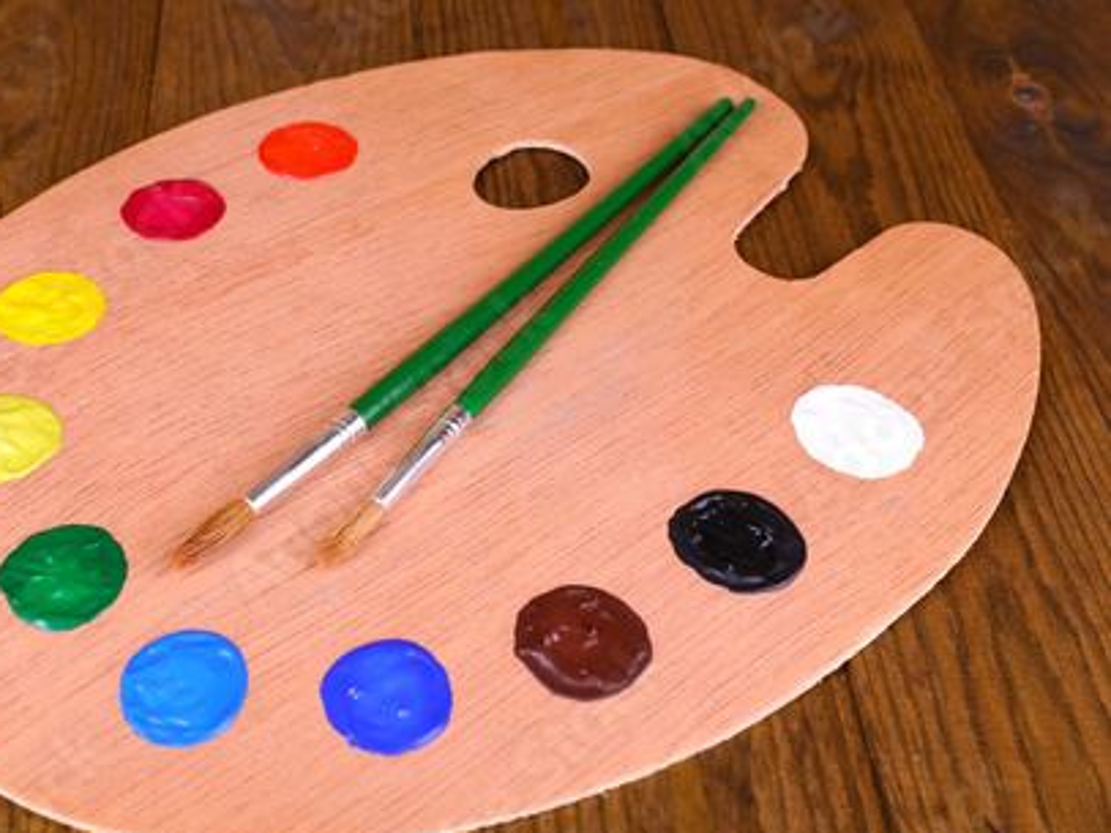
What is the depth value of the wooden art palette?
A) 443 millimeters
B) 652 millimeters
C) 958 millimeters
A
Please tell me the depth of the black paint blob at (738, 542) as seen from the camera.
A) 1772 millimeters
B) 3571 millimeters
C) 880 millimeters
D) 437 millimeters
D
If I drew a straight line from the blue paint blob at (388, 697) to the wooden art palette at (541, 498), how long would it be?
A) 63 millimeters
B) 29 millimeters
A
